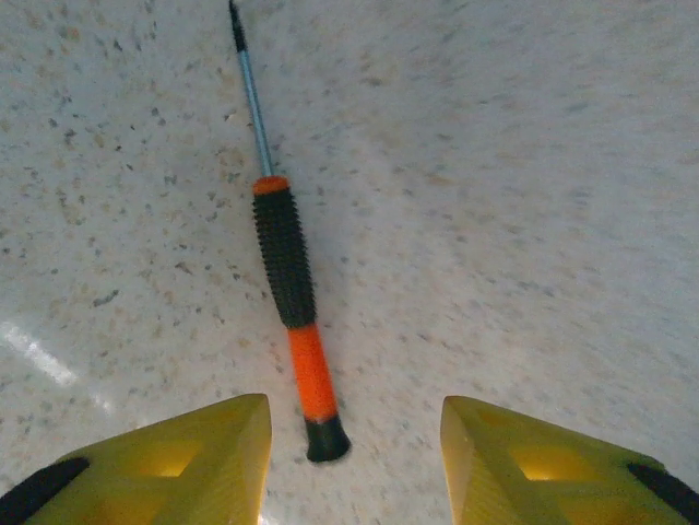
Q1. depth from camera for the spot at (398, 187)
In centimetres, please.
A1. Depth: 14.3 centimetres.

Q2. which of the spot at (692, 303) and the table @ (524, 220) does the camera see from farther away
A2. The more distant is the spot at (692, 303).

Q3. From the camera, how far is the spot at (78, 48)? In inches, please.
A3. 4.4 inches or so.

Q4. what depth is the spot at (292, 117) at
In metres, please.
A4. Roughly 0.130 metres from the viewpoint.

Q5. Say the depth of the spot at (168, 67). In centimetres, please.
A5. Its depth is about 11.9 centimetres.

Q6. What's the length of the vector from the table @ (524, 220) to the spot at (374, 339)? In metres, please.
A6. My estimate is 0.071 metres.

